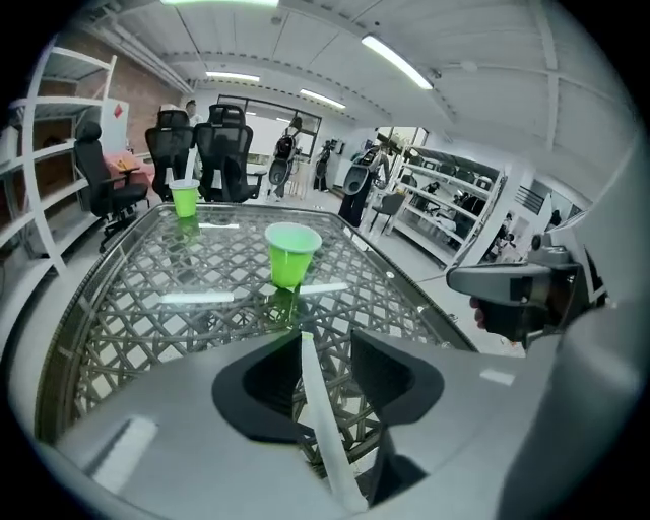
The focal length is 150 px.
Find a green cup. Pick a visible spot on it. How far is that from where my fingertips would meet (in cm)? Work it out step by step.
Where the fingertips would meet: at (334, 327), depth ≈ 11.0 cm
Green cup: at (295, 243), depth ≈ 21.0 cm
Ahead = object depth - fingertip depth = 21.0 - 11.0 = 10.0 cm
Right of the fingertips ≈ -4.9 cm
Down from the fingertips ≈ -7.2 cm
Straight-line distance = sqrt(ahead^2 + right^2 + down^2) = sqrt(10.0^2 + (-4.9)^2 + (-7.2)^2) = 13.3 cm
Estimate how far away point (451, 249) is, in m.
2.70
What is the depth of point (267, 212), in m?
0.45
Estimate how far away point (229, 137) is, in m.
0.85
